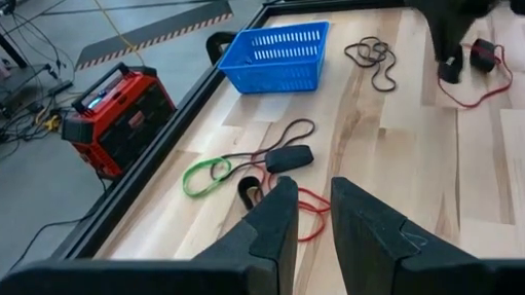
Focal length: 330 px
| measured fingertip distance to the blue basket seen at 262,73 | 383 mm |
